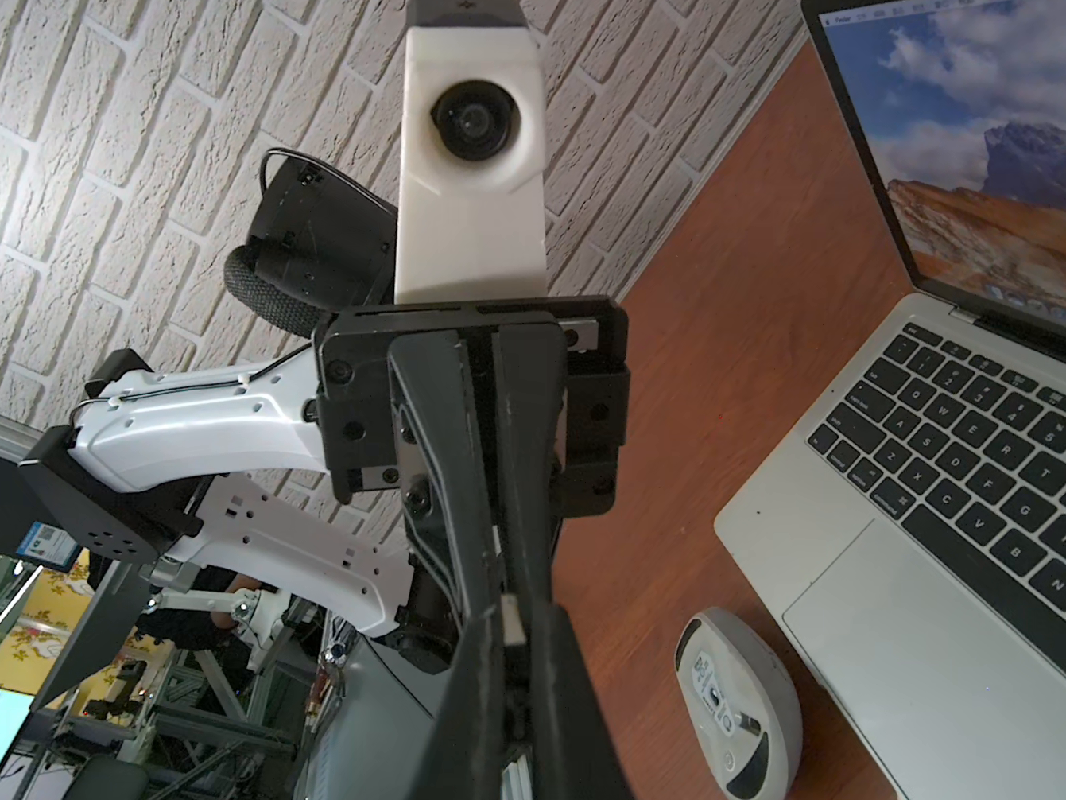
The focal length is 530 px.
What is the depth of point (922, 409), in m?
0.33
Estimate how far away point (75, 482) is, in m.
0.34
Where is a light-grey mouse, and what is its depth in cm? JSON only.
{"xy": [732, 677], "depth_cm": 30.9}
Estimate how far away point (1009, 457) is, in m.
0.28
